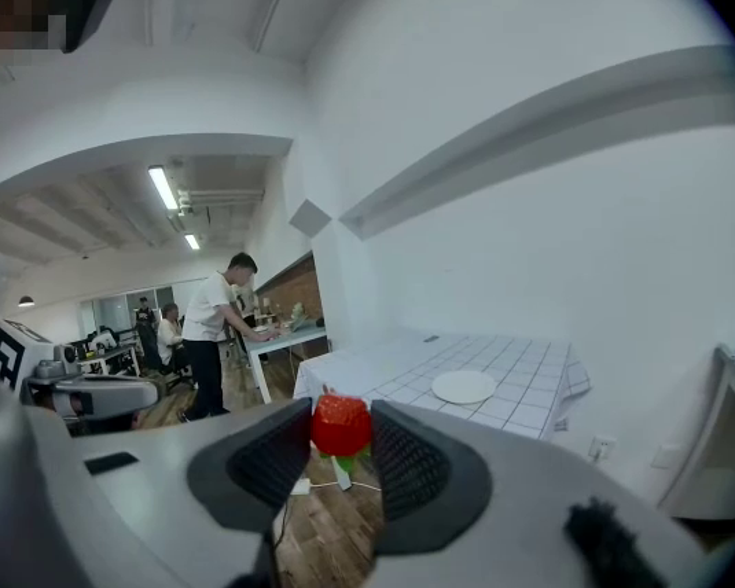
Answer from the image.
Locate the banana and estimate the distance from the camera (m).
banana not visible

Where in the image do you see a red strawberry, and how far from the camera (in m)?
(x=342, y=423), 0.1 meters

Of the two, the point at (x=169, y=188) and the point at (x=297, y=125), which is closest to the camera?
point at (x=297, y=125)

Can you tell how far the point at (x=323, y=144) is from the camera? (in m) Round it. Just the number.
1.2

